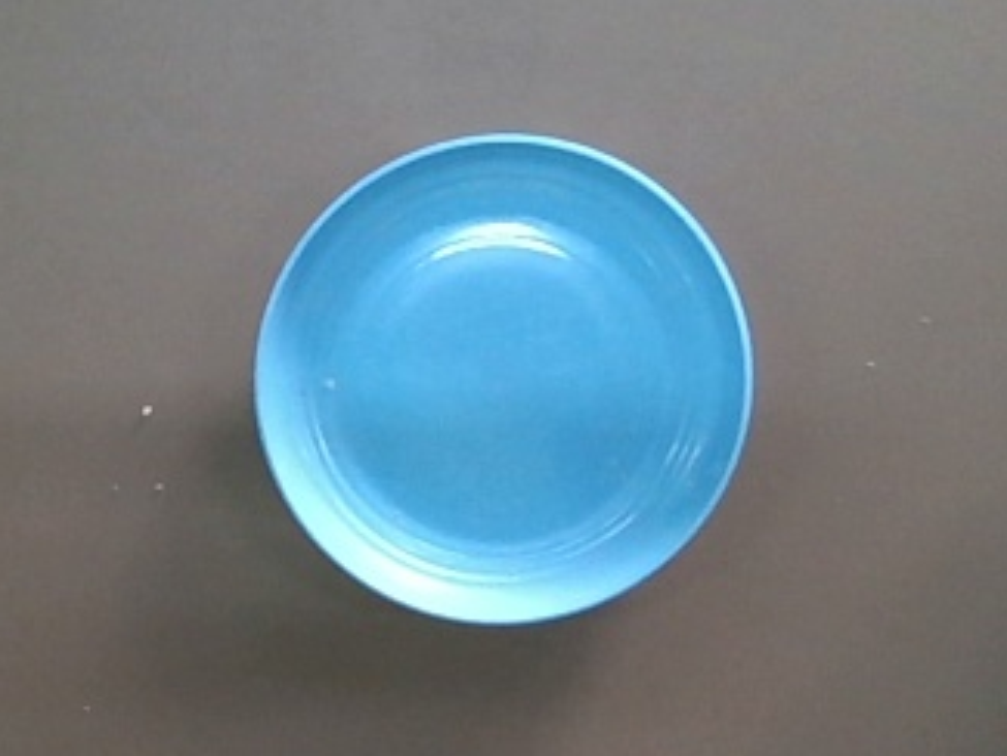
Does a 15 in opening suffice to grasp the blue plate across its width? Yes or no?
yes
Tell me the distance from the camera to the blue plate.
~19.5 in
